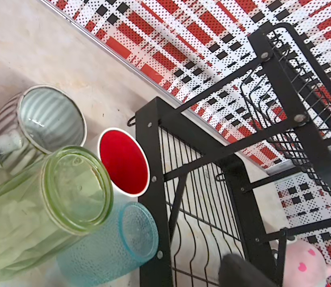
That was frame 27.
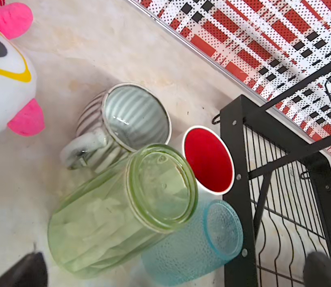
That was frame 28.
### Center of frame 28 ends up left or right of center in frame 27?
Left.

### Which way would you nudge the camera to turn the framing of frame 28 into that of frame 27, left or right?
Right.

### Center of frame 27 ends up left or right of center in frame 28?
Right.

